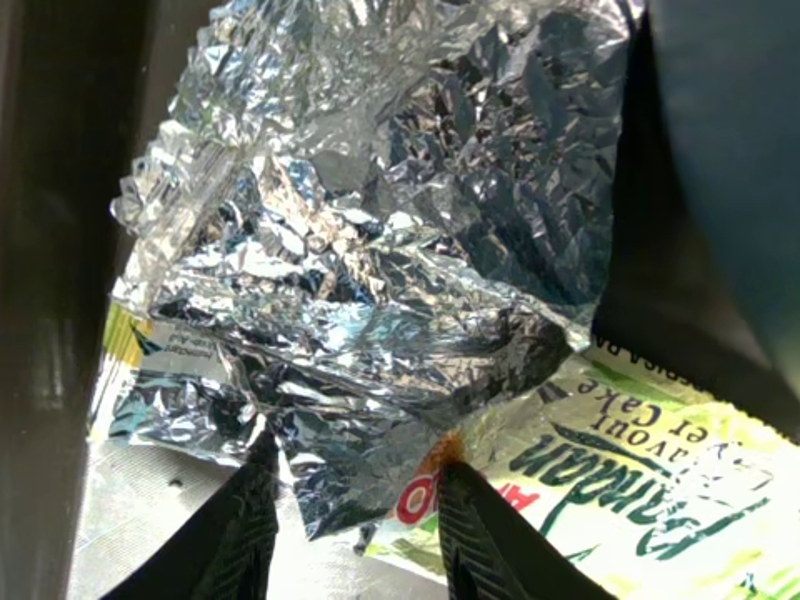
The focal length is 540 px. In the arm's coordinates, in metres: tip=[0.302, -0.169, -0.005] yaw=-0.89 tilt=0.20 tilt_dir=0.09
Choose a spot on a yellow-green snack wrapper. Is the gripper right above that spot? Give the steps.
Yellow-green snack wrapper: pixel (645, 484)
Spot straight below the gripper: (344, 492)
Gap right in the picture ≈ 0.053 m
Gap up in the picture ≈ 0.002 m
Picture right, in the arm's axes = (cos(yaw), sin(yaw)) = (cos(-0.89), sin(-0.89)) = (0.629, -0.777)
Picture up, in the arm's axes = (-sin(yaw), cos(yaw)) = (0.777, 0.629)
Move = gap right × picture right + gap up × picture up = 0.053 × (0.629, -0.777) + 0.002 × (0.777, 0.629) = (0.035, -0.040) m
New position = tip + move = (0.302, -0.169) + (0.035, -0.040) = (0.337, -0.209) m
Distance to move = √(0.035² + (-0.040)²) = 0.053 m
Lined up (within 0.02 m)? 0.053 ≥ 0.02, so no
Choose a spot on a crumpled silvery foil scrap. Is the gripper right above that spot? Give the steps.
Crumpled silvery foil scrap: pixel (379, 250)
Spot straight below the gripper: (344, 492)
Gap right in the picture ≈ 0.002 m
Gap up in the picture ≈ 0.047 m
Picture right, in the arm's axes = (cos(yaw), sin(yaw)) = (cos(-0.89), sin(-0.89)) = (0.629, -0.777)
Picture up, in the arm's axes = (-sin(yaw), cos(yaw)) = (0.777, 0.629)
Move = gap right × picture right + gap up × picture up = 0.002 × (0.629, -0.777) + 0.047 × (0.777, 0.629) = (0.038, 0.028) m
New position = tip + move = (0.302, -0.169) + (0.038, 0.028) = (0.340, -0.141) m
Distance to move = √(0.038² + 0.028²) = 0.047 m
Lined up (within 0.02 m)? 0.047 ≥ 0.02, so no
